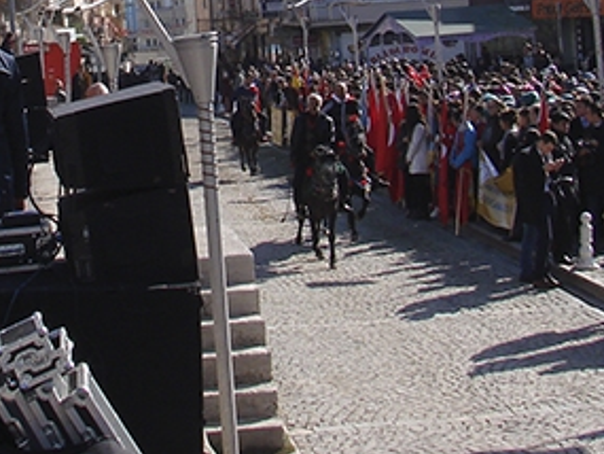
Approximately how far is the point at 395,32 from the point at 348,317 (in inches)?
1429

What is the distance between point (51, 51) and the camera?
39.9 metres

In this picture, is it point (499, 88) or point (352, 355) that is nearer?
point (352, 355)

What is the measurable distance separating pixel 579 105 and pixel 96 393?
46.7ft

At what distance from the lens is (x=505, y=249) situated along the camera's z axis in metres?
20.2

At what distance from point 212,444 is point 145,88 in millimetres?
2334

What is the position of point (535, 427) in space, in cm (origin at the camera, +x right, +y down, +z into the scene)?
(159, 137, 1095)

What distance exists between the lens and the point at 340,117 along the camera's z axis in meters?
25.4

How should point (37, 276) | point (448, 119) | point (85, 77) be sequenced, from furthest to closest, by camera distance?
1. point (85, 77)
2. point (448, 119)
3. point (37, 276)

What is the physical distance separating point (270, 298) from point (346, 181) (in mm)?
3451

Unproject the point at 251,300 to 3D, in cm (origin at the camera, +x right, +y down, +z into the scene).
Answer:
(-32, 46, 996)

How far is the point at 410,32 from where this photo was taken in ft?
155

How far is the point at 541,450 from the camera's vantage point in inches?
405

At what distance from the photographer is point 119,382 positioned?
22.7 feet

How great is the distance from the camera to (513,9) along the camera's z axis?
210 ft

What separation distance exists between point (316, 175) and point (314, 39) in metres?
57.1

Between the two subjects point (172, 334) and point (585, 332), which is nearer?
point (172, 334)

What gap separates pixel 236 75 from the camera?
55470mm

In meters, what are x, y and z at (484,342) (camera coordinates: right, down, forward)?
(1.61, 1.02, 14.14)

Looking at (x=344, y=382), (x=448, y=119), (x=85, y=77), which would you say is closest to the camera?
(x=344, y=382)

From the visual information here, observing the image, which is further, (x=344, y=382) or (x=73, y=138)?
(x=344, y=382)

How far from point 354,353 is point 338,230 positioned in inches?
385

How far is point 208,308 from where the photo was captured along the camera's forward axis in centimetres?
921
